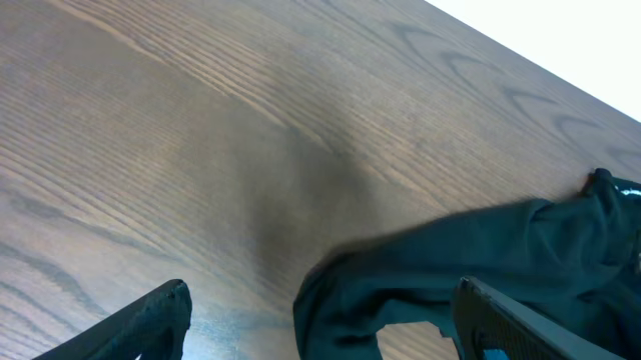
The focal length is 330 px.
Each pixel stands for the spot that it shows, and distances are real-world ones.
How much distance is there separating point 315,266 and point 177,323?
0.827 ft

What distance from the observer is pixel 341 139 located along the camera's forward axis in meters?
0.400

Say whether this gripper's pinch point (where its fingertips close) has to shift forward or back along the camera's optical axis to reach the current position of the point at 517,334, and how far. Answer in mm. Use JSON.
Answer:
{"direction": "back", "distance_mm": 28}

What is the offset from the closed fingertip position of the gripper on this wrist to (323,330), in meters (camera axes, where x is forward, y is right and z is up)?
(0.183, 0.001, -0.095)

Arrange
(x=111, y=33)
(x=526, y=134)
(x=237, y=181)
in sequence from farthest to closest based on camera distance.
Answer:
(x=526, y=134), (x=111, y=33), (x=237, y=181)

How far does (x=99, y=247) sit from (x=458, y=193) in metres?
0.396

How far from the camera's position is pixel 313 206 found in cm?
35.9

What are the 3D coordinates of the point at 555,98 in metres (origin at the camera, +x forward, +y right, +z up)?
(0.533, 0.385, 0.136)

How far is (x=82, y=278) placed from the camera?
280 mm

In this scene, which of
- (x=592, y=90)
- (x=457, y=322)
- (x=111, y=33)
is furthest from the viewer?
(x=592, y=90)

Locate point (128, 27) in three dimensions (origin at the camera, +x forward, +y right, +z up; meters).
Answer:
(0.385, -0.232, 0.183)

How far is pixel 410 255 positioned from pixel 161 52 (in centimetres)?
36.8

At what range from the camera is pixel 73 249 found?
28.6cm

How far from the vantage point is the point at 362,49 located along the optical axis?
0.466 m

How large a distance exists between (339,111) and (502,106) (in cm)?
26.7

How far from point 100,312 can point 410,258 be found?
0.950 ft

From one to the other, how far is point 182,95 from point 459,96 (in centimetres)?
37.8

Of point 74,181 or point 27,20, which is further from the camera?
point 27,20

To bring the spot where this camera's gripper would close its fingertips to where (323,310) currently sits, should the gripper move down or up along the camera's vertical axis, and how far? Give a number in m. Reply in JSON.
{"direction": "down", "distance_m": 0.081}

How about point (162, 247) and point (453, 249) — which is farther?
point (453, 249)

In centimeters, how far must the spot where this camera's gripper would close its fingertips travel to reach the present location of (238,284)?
23.9

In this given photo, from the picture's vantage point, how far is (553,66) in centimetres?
55.4

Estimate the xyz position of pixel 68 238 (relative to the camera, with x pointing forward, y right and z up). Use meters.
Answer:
(0.289, -0.228, -0.052)

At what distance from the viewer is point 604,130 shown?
0.534 m

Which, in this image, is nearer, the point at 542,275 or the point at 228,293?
the point at 228,293

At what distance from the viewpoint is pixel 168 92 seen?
366mm

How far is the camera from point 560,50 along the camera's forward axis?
1.733 ft
